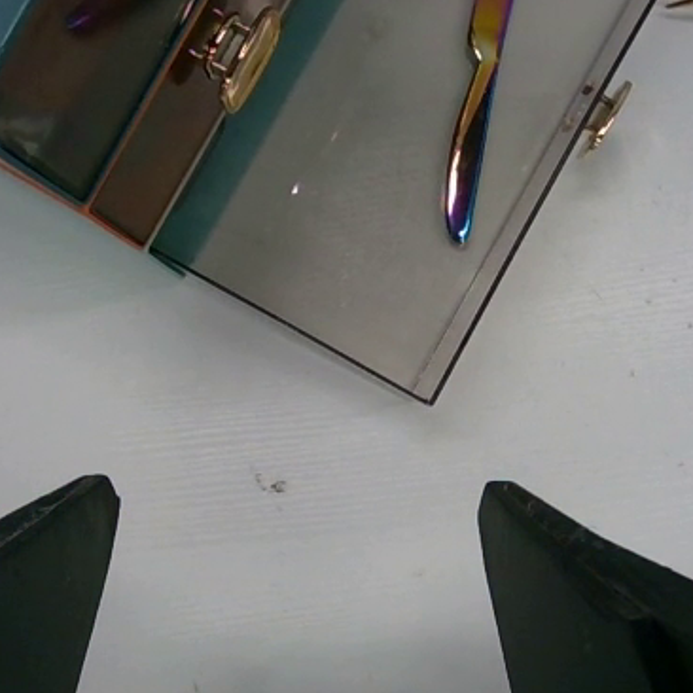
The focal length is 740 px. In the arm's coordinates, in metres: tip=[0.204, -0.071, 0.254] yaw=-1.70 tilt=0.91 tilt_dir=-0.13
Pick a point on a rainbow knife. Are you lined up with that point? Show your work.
Rainbow knife: pixel (478, 95)
Going straight down, the gripper lands at: (315, 453)
Gap right in the picture ~ 0.086 m
Gap up in the picture ~ 0.187 m
Picture right, in the arm's axes = (cos(yaw), sin(yaw)) = (cos(-1.70), sin(-1.70)) = (-0.129, -0.992)
Picture up, in the arm's axes = (-sin(yaw), cos(yaw)) = (0.992, -0.129)
Move = gap right * picture right + gap up * picture up = 0.086 * (-0.129, -0.992) + 0.187 * (0.992, -0.129) = (0.174, -0.109) m
Goal = tip + move = (0.204, -0.071) + (0.174, -0.109) = (0.378, -0.180) m
Length of the move = sqrt(0.174**2 + (-0.109)**2) = 0.205 m
Lined up (within 0.02 m)? 0.205 >= 0.02, so no
